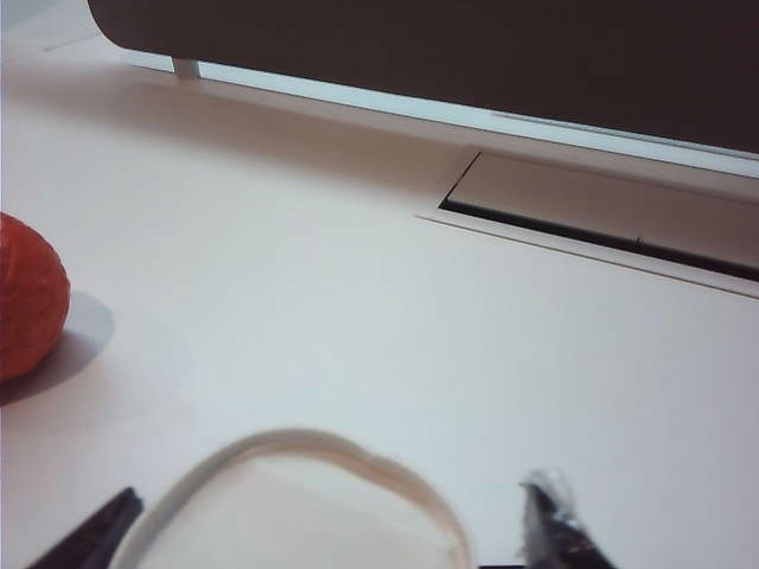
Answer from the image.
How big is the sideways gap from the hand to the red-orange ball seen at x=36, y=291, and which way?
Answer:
left by 13.0 cm
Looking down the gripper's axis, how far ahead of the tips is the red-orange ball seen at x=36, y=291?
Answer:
11.3 cm
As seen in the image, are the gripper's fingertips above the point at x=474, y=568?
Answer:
yes
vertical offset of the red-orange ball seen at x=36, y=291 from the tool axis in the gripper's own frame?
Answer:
down by 3.1 cm
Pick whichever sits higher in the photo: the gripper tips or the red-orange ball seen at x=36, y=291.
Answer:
the red-orange ball seen at x=36, y=291
